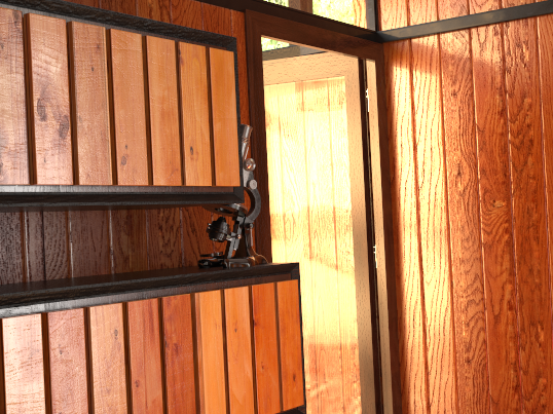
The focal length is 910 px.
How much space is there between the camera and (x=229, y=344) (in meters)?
2.06

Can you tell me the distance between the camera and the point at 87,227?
85.7 inches

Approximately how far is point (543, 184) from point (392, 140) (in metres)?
0.59

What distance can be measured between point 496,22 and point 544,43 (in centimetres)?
18

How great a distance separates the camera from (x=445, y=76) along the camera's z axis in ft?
10.1

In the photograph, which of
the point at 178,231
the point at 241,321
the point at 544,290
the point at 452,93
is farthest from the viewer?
the point at 452,93

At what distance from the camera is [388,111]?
322 centimetres

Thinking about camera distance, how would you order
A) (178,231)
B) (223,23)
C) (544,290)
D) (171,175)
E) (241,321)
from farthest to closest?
(544,290), (223,23), (178,231), (241,321), (171,175)

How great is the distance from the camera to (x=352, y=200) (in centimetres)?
324

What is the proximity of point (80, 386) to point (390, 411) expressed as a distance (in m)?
1.66

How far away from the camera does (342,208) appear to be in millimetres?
3268

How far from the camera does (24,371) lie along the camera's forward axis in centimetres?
165

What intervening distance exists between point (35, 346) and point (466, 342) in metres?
1.75

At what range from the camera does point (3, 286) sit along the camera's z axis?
1909 mm

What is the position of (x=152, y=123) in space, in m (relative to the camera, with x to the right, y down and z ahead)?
(-0.25, -0.17, 1.91)

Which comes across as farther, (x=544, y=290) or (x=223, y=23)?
(x=544, y=290)

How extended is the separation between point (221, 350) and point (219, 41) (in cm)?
70

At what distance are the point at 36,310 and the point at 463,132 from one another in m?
1.76

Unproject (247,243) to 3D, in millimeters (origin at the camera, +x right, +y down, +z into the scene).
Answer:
(-71, 92, 2280)

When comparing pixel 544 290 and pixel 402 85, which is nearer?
pixel 544 290

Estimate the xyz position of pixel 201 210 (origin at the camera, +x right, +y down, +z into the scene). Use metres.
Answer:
(-0.20, 0.01, 2.48)

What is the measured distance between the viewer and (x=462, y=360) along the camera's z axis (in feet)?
10.0

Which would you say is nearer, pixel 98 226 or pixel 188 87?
pixel 188 87
